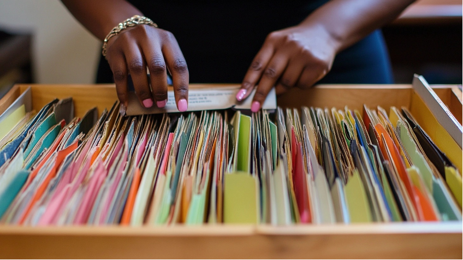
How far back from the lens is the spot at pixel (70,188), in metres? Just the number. 0.354
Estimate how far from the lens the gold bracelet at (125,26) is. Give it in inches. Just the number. 19.2
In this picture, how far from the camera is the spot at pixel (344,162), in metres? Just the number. 0.395
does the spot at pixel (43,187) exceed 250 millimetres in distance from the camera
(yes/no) Yes
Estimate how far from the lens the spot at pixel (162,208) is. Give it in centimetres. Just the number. 35.0
